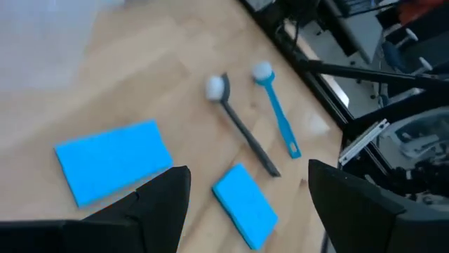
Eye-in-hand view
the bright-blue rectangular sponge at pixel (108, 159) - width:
6cm
